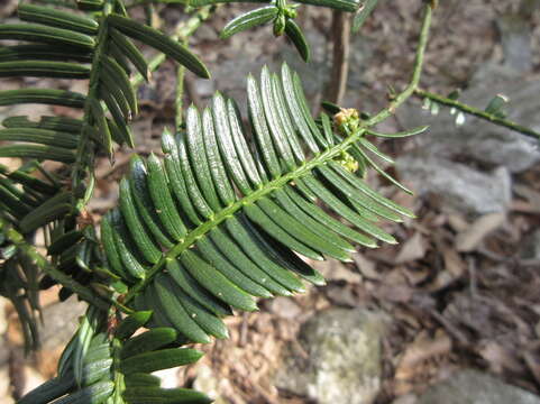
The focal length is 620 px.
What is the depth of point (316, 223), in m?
0.316
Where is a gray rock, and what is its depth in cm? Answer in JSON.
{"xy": [457, 184], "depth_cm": 78.8}
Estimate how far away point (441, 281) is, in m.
0.690
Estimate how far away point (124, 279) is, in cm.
31.5
